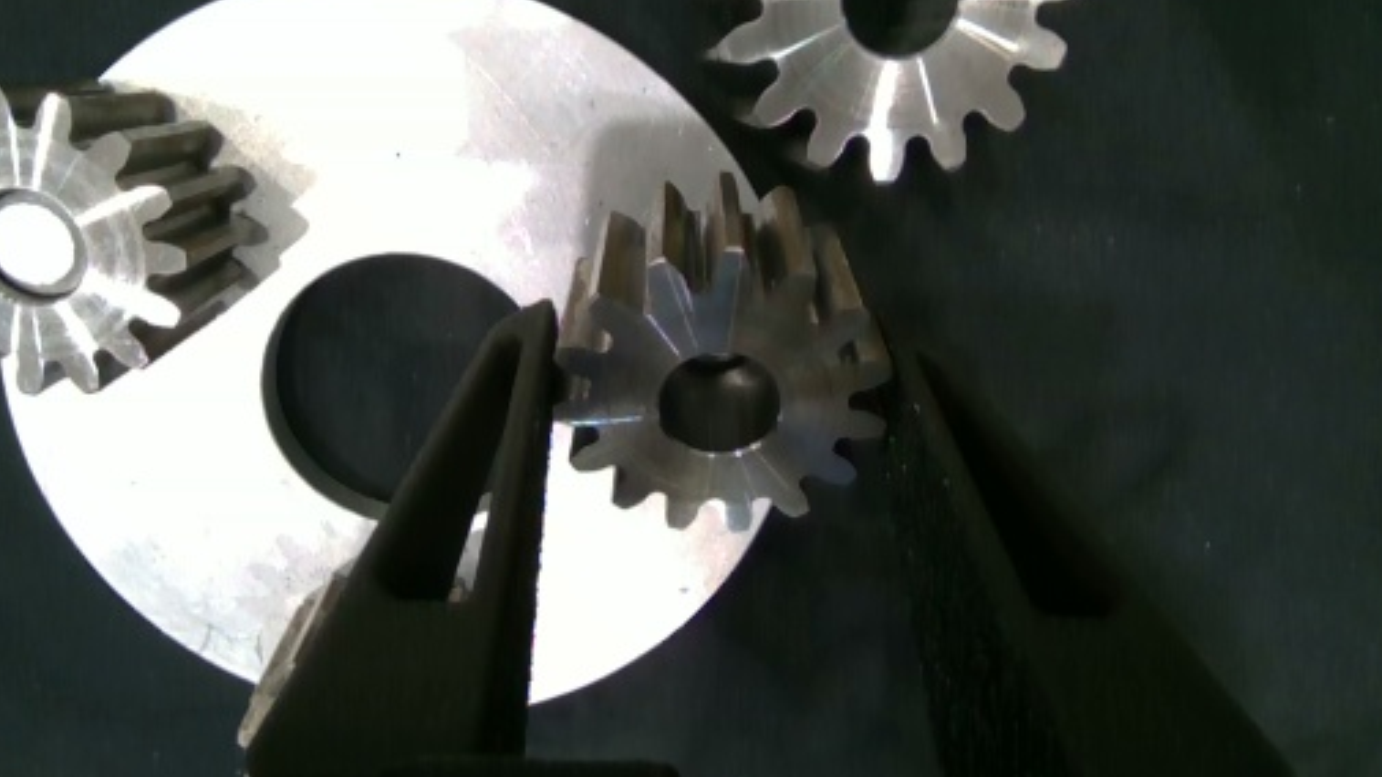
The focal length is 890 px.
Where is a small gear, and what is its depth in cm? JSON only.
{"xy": [715, 389], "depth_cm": 11.3}
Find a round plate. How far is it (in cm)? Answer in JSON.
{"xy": [195, 559], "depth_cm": 16.6}
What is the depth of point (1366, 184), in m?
0.159
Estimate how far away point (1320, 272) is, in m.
0.165
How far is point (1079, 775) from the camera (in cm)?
6.4
